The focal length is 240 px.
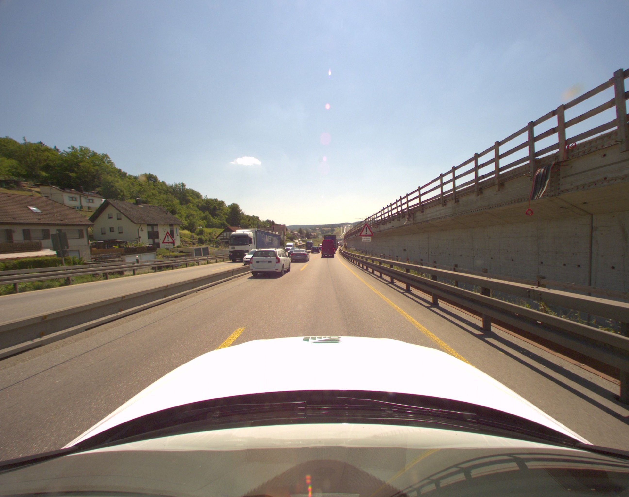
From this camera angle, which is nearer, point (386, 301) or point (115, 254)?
point (386, 301)

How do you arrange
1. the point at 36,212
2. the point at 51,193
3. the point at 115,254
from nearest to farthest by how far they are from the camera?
the point at 36,212, the point at 115,254, the point at 51,193

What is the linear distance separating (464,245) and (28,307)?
56.3ft

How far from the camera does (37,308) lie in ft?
21.7

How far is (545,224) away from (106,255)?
46245mm

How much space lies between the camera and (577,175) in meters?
5.94

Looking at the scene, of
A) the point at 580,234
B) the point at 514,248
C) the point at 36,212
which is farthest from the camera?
the point at 36,212

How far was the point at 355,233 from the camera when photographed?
48.4m

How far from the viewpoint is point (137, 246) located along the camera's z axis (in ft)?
157

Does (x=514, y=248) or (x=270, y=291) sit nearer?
(x=270, y=291)

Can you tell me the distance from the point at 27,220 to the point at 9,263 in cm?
705

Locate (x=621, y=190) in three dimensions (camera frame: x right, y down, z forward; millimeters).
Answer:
(6811, -1267, 5297)

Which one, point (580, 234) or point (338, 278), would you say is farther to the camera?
point (338, 278)

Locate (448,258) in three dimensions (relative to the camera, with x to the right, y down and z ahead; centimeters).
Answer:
(779, 65, 1410)

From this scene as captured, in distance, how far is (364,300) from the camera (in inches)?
271

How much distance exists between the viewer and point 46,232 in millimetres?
28444

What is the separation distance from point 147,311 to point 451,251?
14498 millimetres

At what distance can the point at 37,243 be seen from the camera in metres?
26.5

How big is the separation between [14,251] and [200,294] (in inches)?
1274

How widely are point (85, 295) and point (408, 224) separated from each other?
1797 cm

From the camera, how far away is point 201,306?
21.2 ft

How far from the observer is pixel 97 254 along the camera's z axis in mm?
36413

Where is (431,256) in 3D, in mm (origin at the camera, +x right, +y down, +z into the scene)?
(7806, 663, 16302)
